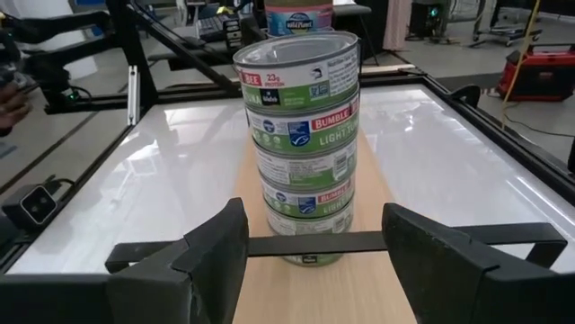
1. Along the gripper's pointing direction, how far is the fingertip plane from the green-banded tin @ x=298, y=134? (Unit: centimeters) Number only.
9.4
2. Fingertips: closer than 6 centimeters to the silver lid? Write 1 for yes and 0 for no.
0
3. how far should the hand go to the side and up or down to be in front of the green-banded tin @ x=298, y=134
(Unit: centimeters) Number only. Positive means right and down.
(-0.5, -0.5)
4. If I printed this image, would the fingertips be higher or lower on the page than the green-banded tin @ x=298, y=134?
lower
